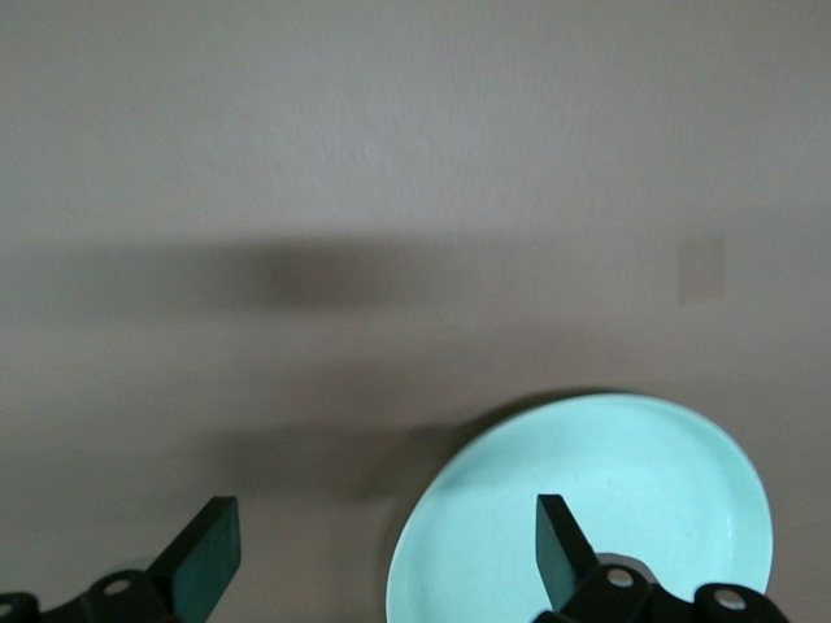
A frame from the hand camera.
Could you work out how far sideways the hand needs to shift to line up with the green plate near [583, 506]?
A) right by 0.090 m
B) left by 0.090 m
A
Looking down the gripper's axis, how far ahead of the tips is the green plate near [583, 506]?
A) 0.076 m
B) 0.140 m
A
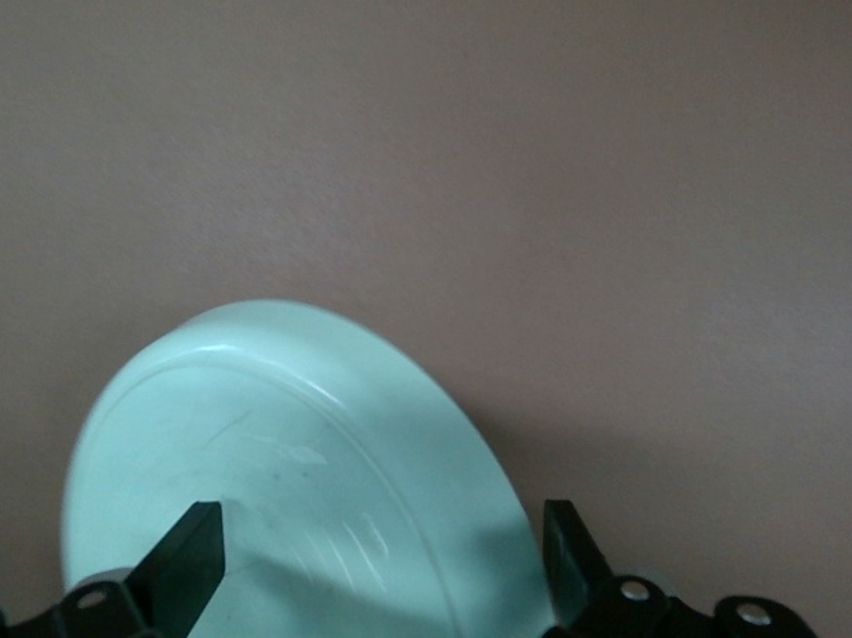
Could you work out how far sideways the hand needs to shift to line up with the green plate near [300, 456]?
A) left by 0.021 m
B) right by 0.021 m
A
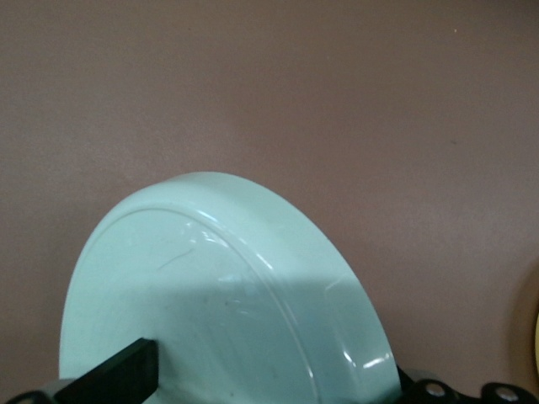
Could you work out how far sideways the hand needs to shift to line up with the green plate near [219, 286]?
left by 0.006 m
